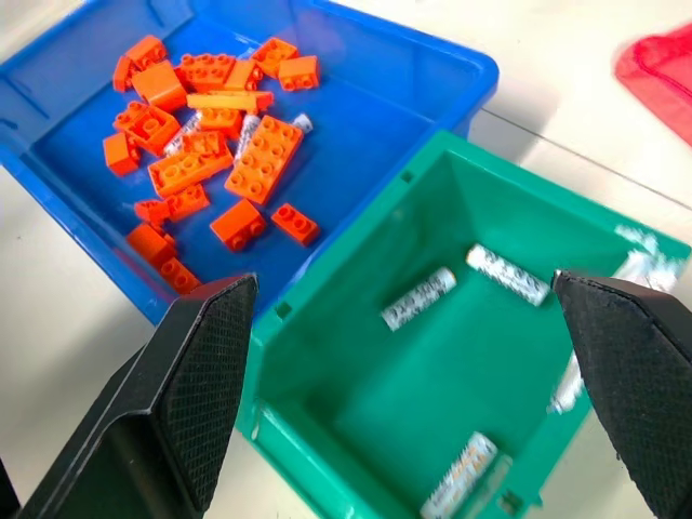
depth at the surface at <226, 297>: 82 mm.
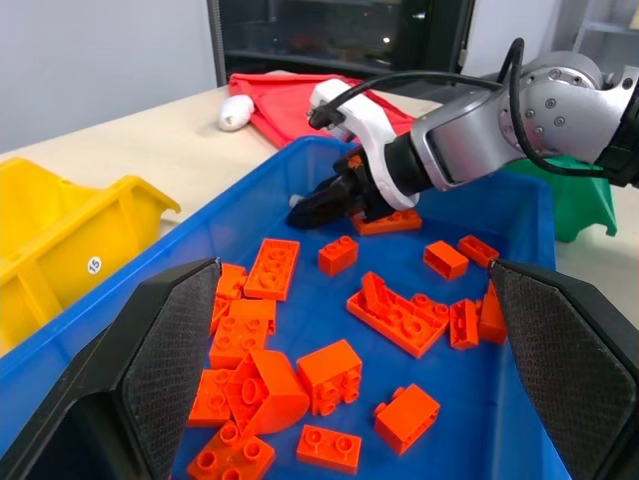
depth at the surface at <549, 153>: 258 mm.
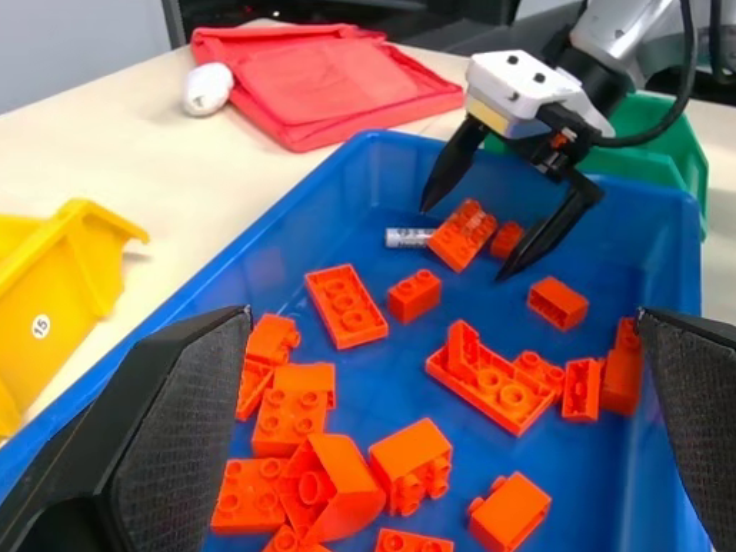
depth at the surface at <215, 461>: 82 mm.
